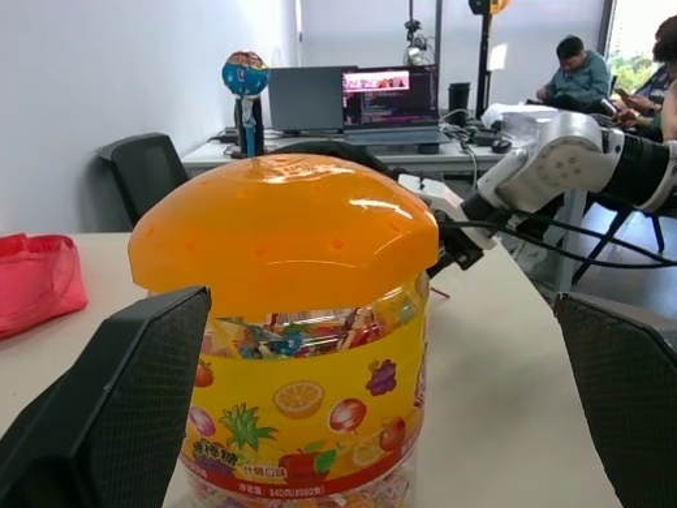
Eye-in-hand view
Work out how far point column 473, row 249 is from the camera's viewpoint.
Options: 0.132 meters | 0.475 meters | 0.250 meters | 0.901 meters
0.475 meters
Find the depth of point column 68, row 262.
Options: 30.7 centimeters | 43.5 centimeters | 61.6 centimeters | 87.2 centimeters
61.6 centimeters
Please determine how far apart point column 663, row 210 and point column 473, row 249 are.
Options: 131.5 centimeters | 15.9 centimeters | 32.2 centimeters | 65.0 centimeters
15.9 centimeters
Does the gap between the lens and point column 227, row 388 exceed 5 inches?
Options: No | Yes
Yes
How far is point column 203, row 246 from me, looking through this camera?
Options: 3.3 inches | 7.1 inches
7.1 inches
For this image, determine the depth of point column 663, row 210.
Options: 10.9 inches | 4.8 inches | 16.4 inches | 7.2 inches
16.4 inches
